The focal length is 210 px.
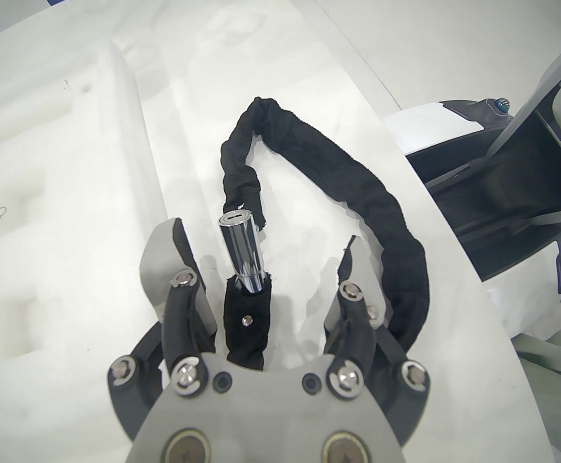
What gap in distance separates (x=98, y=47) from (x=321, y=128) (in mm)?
228

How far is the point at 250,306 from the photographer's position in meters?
0.128

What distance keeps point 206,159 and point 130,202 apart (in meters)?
0.076

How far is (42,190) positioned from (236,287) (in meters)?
0.175

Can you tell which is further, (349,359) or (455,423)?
(455,423)

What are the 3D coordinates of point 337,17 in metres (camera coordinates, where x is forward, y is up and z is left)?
(1.160, 1.293, -0.410)

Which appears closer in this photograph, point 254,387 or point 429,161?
point 254,387

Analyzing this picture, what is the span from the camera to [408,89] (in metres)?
1.002

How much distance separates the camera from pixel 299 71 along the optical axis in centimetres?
21.7

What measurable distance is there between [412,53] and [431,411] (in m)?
1.615

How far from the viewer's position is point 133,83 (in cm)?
21.3

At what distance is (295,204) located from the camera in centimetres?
17.4

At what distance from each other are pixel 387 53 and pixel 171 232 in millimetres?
1545

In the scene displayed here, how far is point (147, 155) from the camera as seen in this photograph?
0.182 metres

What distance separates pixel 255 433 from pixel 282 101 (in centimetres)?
24.1

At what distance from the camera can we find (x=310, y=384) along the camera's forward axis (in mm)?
61

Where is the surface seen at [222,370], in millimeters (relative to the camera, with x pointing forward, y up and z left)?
(62, -41, 14)

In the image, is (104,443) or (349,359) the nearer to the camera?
(349,359)

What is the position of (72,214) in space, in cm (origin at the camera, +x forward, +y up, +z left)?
(14.5, 1.5, 14.2)

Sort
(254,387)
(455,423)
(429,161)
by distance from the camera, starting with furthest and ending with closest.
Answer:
(429,161), (455,423), (254,387)

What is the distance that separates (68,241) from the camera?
0.457 ft

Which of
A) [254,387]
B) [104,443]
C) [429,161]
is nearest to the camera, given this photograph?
[254,387]

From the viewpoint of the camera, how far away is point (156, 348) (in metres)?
0.080
